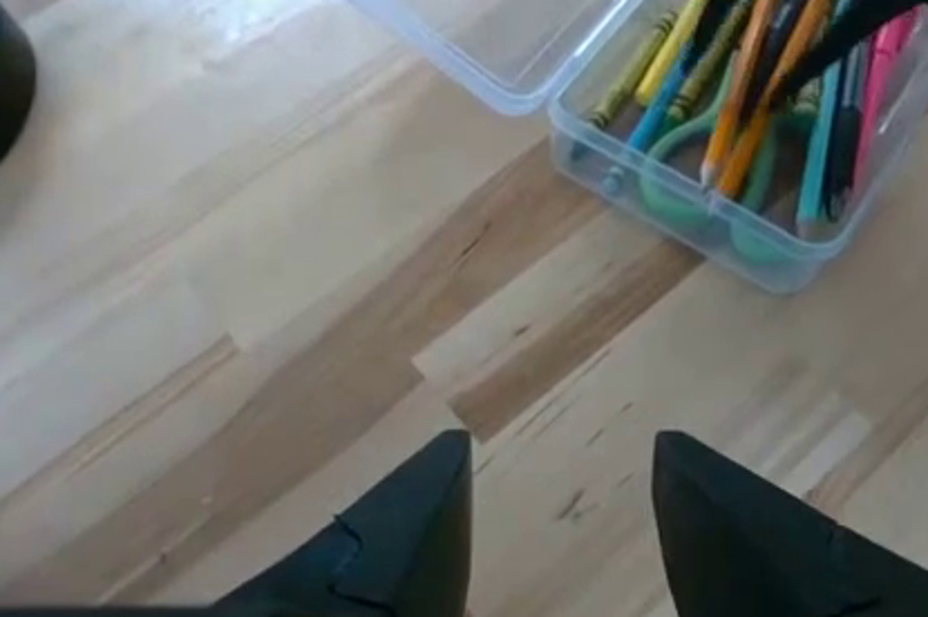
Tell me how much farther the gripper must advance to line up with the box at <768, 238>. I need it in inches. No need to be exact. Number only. 8
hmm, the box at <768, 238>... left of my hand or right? right
